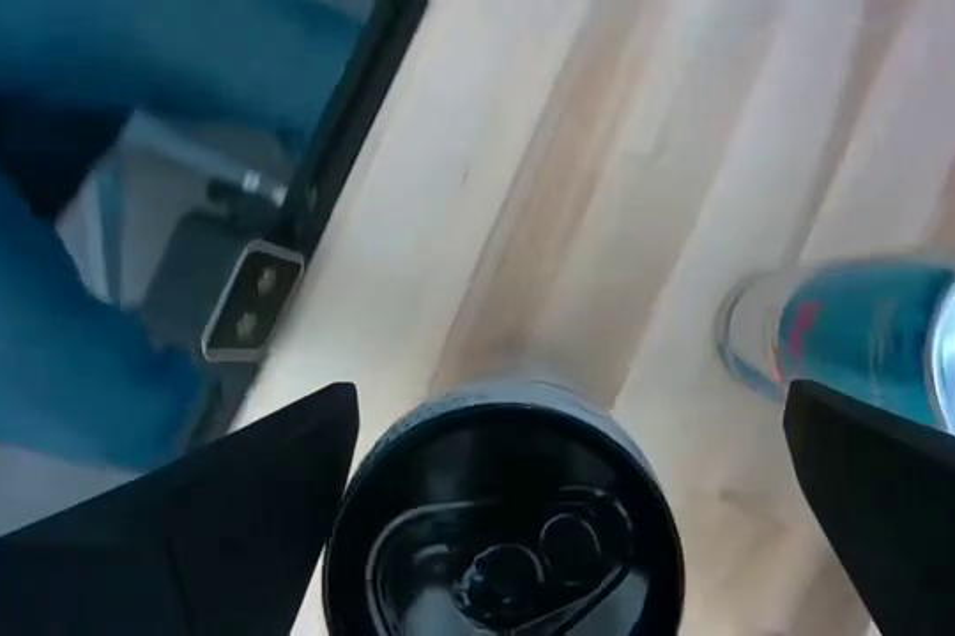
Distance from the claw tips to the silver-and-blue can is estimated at 7.1 cm.
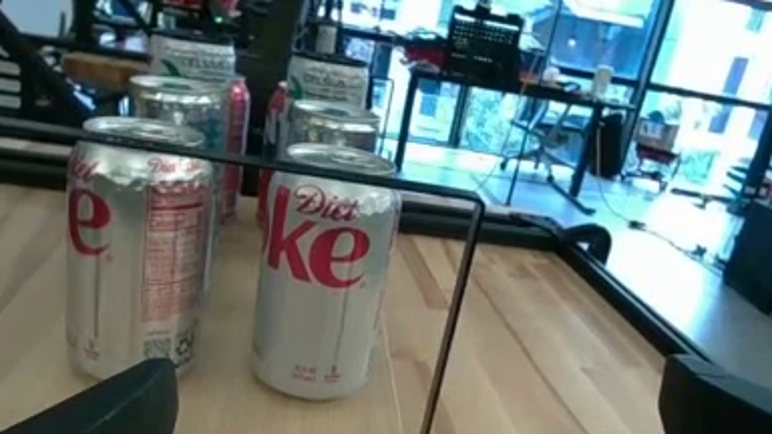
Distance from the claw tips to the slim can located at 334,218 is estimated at 19.9 cm.
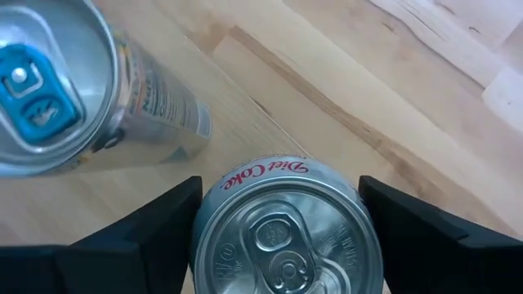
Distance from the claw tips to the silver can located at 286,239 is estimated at 3.1 cm.
